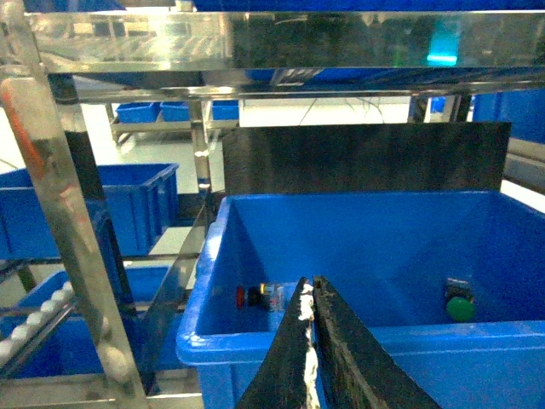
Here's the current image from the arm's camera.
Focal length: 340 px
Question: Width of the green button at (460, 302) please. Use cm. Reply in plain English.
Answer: 3.9 cm, roughly.

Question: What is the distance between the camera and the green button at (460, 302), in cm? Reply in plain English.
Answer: Roughly 50.9 cm from the viewpoint.

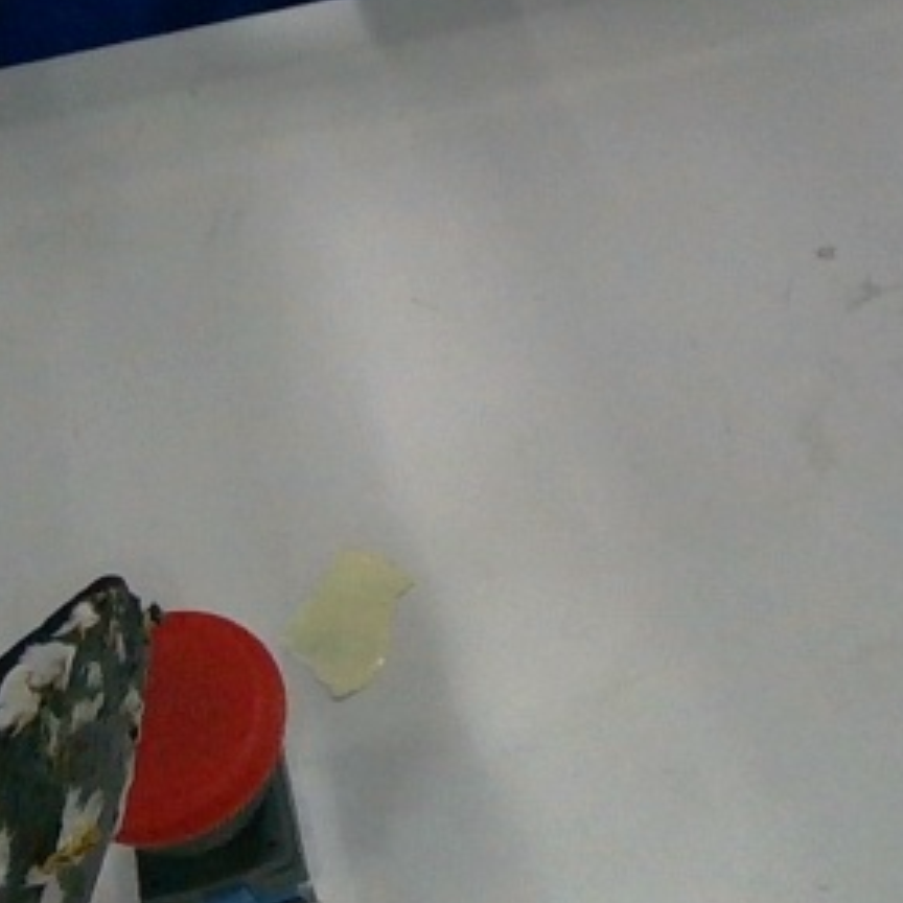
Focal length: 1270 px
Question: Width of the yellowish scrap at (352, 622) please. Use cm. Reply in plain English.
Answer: 2.3 cm, roughly.

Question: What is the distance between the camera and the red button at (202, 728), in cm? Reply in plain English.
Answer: Roughly 19.8 cm from the viewpoint.

